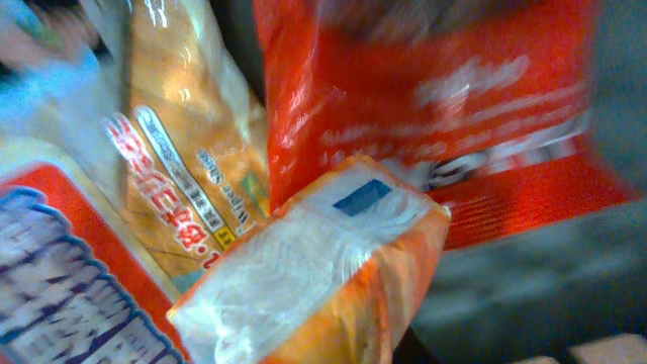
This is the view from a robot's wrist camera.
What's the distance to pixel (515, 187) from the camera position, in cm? about 12.5 cm
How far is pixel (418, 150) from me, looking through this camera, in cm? about 11.7 cm
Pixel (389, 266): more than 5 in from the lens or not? nope
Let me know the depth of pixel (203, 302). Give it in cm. about 6.5 cm
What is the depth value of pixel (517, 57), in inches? about 4.3 in
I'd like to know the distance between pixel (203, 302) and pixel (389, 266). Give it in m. about 0.039 m
